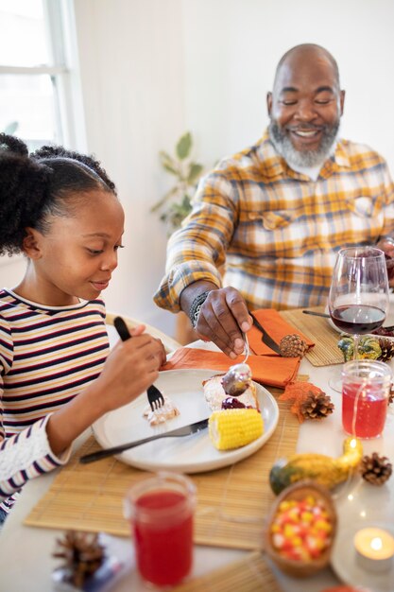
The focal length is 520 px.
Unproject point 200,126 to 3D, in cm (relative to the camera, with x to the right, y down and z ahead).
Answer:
(3, -130, 395)

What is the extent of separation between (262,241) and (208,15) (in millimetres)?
2380

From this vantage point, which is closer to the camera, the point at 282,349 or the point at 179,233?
the point at 282,349

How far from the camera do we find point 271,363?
1.27 meters

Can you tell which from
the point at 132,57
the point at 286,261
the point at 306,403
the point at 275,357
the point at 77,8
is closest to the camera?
the point at 306,403

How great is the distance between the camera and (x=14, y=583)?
0.69 metres

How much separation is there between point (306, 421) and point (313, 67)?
167cm

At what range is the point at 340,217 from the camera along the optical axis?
224cm

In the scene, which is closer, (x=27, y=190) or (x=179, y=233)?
(x=27, y=190)

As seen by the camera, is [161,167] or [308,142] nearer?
[308,142]

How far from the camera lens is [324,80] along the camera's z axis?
2.18m

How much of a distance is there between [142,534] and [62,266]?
0.74 m

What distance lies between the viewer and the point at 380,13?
10.4 ft

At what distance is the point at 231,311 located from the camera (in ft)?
4.19

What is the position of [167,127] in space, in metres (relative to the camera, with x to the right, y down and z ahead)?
(-0.21, -1.23, 3.75)

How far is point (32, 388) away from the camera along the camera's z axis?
125cm

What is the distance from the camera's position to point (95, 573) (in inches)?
25.5

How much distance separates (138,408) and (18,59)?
2.26m

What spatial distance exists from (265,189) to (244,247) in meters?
0.26

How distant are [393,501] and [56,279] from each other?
87 cm

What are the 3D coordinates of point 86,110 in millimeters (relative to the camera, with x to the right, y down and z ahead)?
(-627, -1053, 2930)

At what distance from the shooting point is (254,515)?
769 millimetres

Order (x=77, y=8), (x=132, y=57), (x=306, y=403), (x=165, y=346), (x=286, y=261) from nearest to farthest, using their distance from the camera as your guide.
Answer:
(x=306, y=403)
(x=165, y=346)
(x=286, y=261)
(x=77, y=8)
(x=132, y=57)
